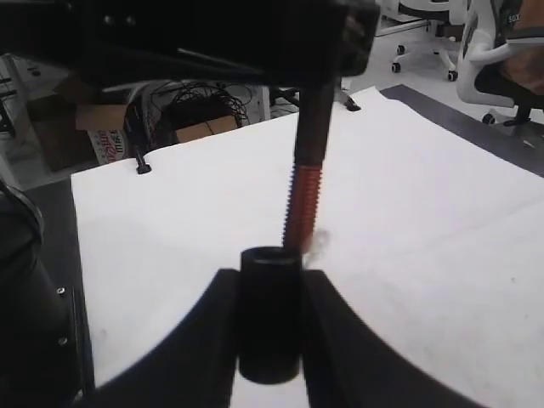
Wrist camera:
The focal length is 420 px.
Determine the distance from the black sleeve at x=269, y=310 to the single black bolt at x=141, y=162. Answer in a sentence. In the real scene, the black sleeve at x=269, y=310 and the single black bolt at x=141, y=162 are separated by 25.3 inches, point to point.
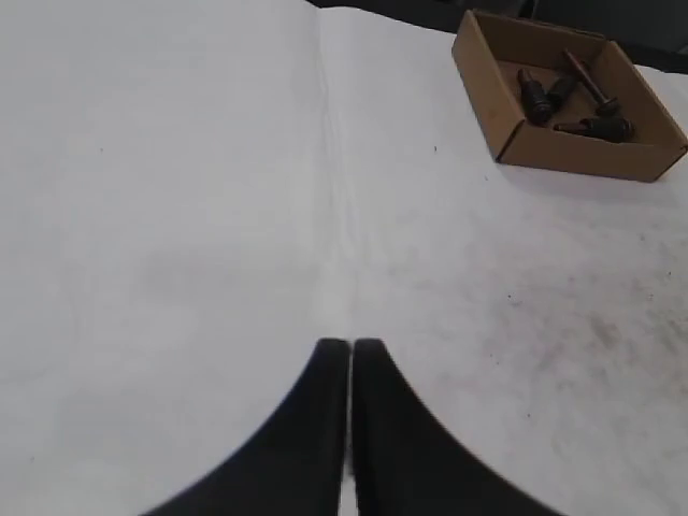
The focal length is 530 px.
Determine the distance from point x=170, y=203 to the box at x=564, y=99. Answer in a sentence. In the real scene, point x=170, y=203 and the box at x=564, y=99 are separated by 13.8 inches, point to point.
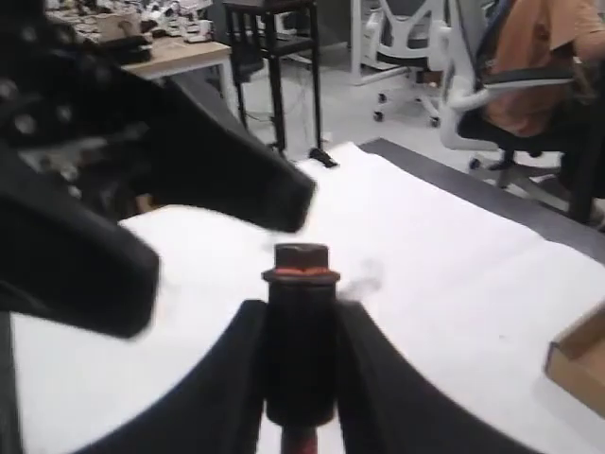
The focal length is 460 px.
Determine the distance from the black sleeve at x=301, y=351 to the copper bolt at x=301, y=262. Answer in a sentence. In the real scene, the black sleeve at x=301, y=351 and the copper bolt at x=301, y=262 are separated by 0.9 inches, point to point.
